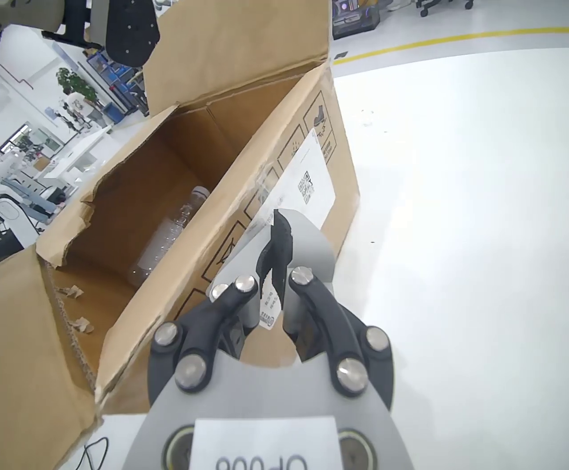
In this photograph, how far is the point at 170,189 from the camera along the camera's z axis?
1.095 feet

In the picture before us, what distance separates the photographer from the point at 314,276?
85mm

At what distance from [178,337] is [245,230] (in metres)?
0.061

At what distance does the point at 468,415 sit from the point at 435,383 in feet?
0.085

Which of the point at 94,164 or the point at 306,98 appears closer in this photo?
the point at 306,98

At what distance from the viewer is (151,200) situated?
317mm

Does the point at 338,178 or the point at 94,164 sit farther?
the point at 94,164

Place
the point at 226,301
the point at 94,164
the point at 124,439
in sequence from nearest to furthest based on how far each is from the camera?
1. the point at 226,301
2. the point at 124,439
3. the point at 94,164

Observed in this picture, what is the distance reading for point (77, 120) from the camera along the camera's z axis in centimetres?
481.2

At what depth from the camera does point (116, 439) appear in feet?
0.776

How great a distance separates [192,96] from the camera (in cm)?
24.5

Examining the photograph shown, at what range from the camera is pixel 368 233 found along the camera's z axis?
0.233 metres

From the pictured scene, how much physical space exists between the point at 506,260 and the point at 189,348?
24.3 cm

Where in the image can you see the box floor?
(127, 220)

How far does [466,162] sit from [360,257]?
16.7 centimetres

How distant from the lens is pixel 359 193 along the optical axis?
0.253 metres

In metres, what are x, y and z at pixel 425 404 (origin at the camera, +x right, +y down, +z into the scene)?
(0.105, 0.125, 0.139)

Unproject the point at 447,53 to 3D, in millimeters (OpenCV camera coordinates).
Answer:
(1175, -1200, 1324)
